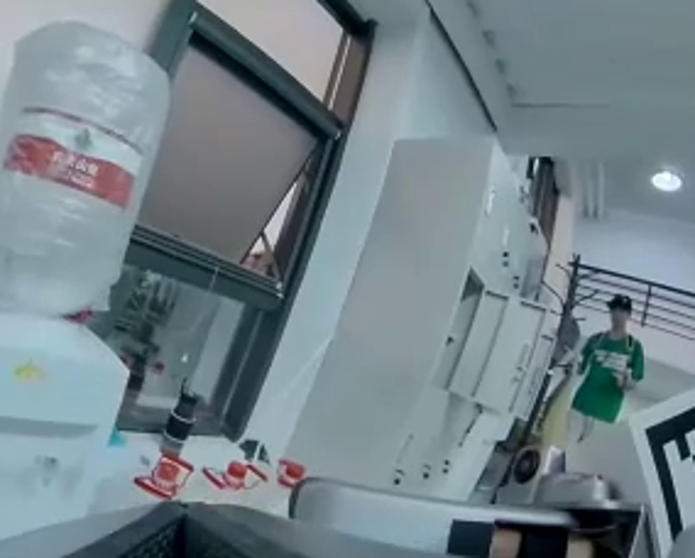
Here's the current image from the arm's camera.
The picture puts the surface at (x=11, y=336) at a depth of 0.33m.
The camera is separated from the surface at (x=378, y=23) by 1.91m.
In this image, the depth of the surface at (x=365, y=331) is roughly 1.41m.
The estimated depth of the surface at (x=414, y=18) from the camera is 1.82m.
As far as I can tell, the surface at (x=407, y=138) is 1.72m from the camera.
